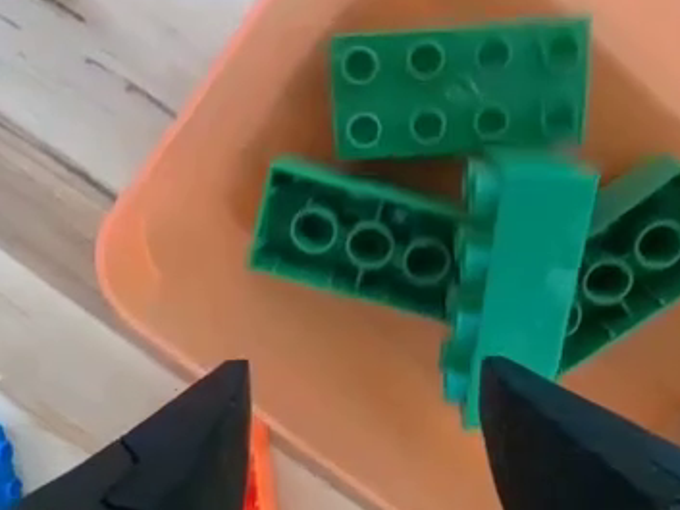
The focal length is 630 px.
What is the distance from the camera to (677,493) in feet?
0.203

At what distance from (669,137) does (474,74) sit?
0.065m

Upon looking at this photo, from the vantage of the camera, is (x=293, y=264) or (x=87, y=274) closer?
(x=293, y=264)

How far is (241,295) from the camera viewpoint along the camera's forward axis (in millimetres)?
207

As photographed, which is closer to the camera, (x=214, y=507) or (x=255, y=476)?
(x=214, y=507)

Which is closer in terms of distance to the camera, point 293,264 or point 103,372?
point 293,264

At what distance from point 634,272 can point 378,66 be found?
87mm

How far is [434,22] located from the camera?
17.6 cm

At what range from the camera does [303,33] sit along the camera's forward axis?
179mm

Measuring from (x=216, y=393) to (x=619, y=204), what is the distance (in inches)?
4.82

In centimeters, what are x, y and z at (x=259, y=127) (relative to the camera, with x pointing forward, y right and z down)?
(18.8, -2.4, -3.8)

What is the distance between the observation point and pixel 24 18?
0.181 metres

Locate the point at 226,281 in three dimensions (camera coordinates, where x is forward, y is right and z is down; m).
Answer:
(0.206, -0.038, 0.009)

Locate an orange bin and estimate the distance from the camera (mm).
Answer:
[185, 295], 208 mm

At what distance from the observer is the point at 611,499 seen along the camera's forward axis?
66 mm

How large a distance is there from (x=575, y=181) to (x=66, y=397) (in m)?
0.188

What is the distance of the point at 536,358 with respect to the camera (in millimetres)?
148

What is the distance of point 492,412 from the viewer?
3.87 inches
